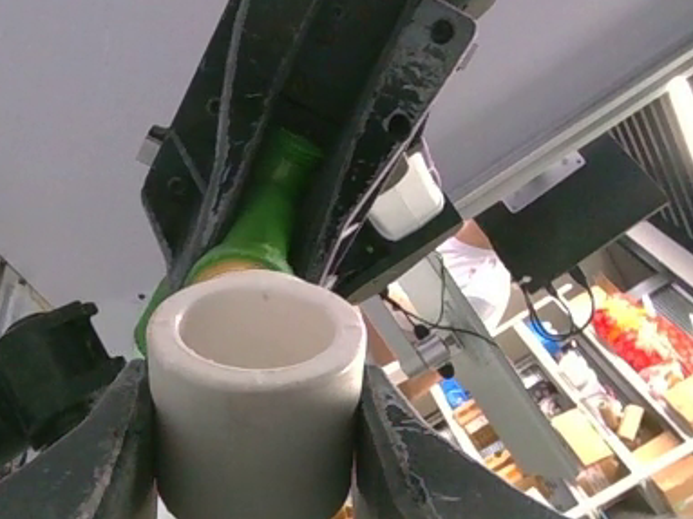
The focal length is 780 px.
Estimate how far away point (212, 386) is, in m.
0.108
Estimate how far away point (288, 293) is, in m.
0.129
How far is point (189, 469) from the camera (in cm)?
11.8
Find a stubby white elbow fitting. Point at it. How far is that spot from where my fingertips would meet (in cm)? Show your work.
Where the fingertips would meet: pixel (262, 375), depth ≈ 14.9 cm
Stubby white elbow fitting: pixel (256, 335), depth ≈ 13.0 cm
Ahead = object depth - fingertip depth = 13.0 - 14.9 = -1.9 cm
Right of the fingertips ≈ -0.1 cm
Down from the fingertips ≈ -0.9 cm
Straight-line distance = √(ahead² + right² + down²) = √((-1.9)² + (-0.1)² + (-0.9)²) = 2.1 cm
